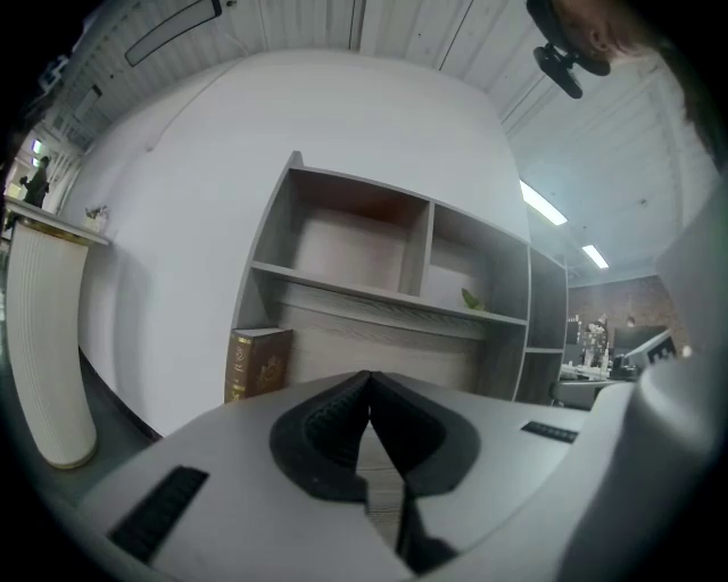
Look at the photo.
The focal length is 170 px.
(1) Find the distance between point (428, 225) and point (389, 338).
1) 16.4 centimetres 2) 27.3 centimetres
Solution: 2
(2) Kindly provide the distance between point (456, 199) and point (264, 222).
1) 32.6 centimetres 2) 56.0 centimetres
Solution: 2
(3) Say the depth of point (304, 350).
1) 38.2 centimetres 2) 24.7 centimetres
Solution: 1
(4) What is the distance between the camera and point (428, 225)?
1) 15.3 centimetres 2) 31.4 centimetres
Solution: 2
